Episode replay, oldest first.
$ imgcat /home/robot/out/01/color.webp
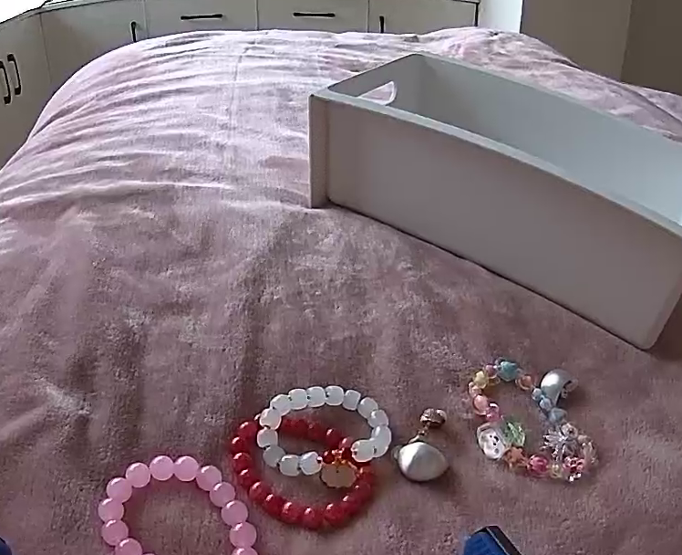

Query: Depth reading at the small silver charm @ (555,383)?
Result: 12.1 inches.
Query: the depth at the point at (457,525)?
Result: 9.2 inches.
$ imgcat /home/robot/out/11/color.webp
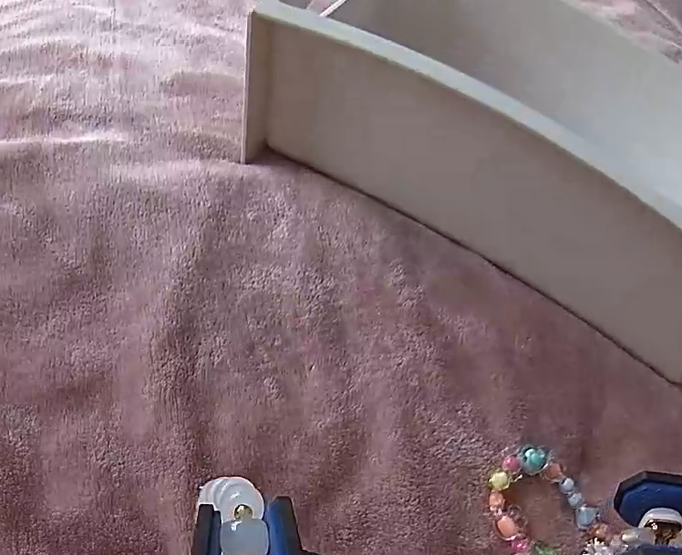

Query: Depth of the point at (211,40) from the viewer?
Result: 14.3 inches.
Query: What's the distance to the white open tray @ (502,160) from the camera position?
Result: 9.6 inches.
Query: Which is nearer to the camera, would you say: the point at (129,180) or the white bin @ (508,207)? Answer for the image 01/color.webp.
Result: The white bin @ (508,207).
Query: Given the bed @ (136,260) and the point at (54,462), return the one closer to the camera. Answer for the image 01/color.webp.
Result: The point at (54,462).
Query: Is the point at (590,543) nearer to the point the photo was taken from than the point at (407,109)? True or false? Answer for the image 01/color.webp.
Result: True.
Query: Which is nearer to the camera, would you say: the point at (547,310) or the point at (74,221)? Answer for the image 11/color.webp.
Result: The point at (74,221).
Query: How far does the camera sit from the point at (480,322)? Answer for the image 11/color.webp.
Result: 10.6 inches.
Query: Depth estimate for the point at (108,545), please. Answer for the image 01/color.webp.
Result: 8.1 inches.
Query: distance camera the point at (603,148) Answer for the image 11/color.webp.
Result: 14.7 inches.
